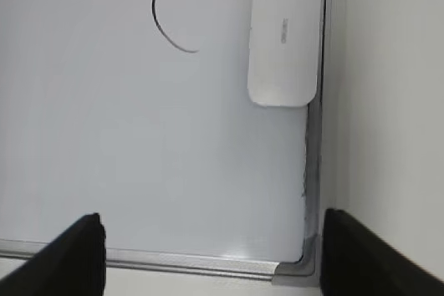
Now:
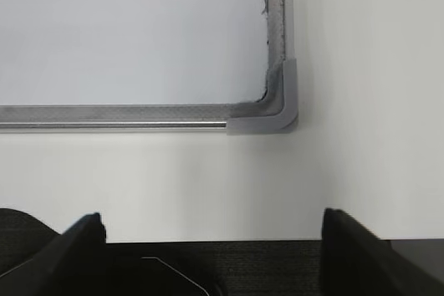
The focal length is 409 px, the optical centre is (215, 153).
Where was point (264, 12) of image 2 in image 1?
[303, 195]
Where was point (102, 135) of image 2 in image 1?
[181, 273]
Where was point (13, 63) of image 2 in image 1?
[122, 217]
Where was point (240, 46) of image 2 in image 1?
[284, 219]
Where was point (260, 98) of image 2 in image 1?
[297, 260]
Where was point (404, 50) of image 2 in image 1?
[408, 232]
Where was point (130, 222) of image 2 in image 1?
out of view
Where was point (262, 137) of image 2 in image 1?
[297, 287]
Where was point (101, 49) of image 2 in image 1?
[184, 212]
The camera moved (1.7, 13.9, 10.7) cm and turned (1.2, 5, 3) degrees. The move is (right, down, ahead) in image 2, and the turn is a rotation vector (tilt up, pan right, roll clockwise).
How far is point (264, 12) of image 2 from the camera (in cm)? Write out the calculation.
Match in image 1: (303, 195)
Lens distortion: small
With the camera's turn undone = (303, 195) rotated by (-1.2, -5, -3) degrees = (269, 199)
Parallax in y = 199 - 12 = 187 px
Pixels from centre = 199 - 153 = 46 px
Depth = (focal length × move down - pixels from centre × move ahead) / parallax = (409 × 13.9 - 46 × 10.7) / 187 = (5685.1 - 492.2) / 187 = 5192.9 / 187 = 27.8 cm
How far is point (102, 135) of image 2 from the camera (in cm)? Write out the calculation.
Match in image 1: (181, 273)
Lens distortion: small
With the camera's turn undone = (181, 273) rotated by (-1.2, -5, -3) degrees = (151, 286)
Parallax in y = 286 - 135 = 151 px
Pixels from centre = 286 - 153 = 133 px
Depth = (focal length × move down - pixels from centre × move ahead) / parallax = (409 × 13.9 - 133 × 10.7) / 151 = (5685.1 - 1423.1) / 151 = 4262 / 151 = 28.2 cm
